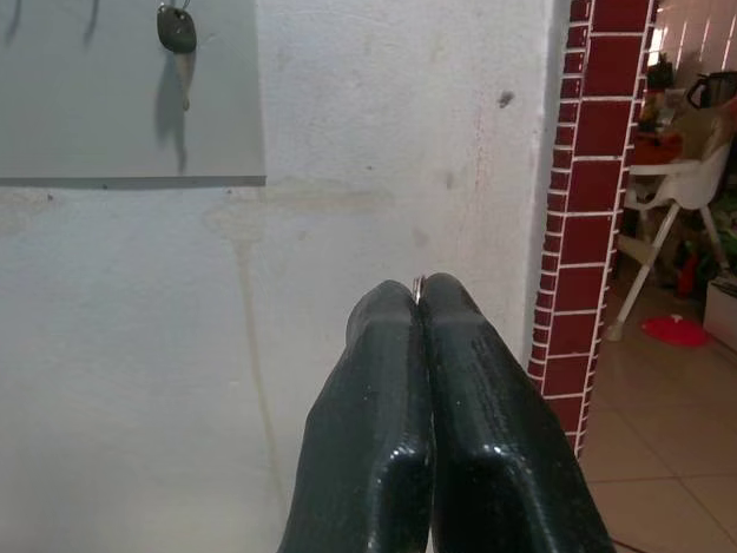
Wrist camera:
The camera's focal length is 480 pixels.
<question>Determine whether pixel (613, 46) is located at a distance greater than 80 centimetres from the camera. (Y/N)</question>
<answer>N</answer>
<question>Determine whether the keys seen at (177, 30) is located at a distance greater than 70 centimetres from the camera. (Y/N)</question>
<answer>N</answer>
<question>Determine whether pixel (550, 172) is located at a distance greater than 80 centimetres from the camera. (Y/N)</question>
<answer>N</answer>
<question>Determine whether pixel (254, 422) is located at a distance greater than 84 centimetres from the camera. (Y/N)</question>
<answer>N</answer>
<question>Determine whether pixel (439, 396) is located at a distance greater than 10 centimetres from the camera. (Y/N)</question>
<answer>N</answer>
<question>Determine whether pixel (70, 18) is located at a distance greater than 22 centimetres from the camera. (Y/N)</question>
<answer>Y</answer>
